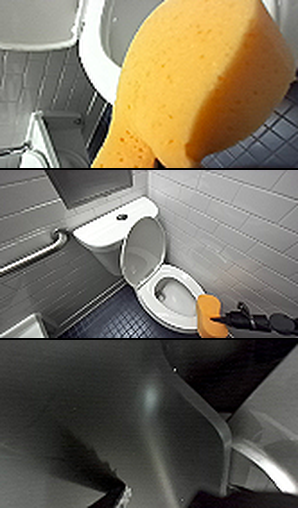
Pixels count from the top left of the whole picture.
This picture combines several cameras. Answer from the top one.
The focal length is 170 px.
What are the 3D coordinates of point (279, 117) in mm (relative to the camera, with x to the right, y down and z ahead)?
(373, 96, 502)

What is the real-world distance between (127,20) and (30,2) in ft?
0.799

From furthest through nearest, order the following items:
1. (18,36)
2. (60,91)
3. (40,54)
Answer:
(60,91), (40,54), (18,36)

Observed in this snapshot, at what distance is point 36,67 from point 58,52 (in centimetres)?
12.1

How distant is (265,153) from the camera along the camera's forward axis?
0.520 meters

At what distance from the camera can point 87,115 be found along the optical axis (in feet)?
3.839

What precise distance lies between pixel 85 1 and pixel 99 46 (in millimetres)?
134

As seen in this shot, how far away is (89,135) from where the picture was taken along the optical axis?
51.18 inches

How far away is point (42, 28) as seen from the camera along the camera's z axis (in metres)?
0.454

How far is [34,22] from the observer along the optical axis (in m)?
0.440

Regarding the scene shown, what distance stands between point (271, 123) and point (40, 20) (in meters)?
0.710

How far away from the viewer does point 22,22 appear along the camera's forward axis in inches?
16.81

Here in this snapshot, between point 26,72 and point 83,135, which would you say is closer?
point 26,72

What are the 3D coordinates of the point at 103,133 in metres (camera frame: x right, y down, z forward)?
(-0.320, 0.348, 1.200)

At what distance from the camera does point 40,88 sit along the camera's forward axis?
0.844 m

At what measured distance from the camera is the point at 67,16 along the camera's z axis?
1.550 ft

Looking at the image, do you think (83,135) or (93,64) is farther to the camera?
(83,135)
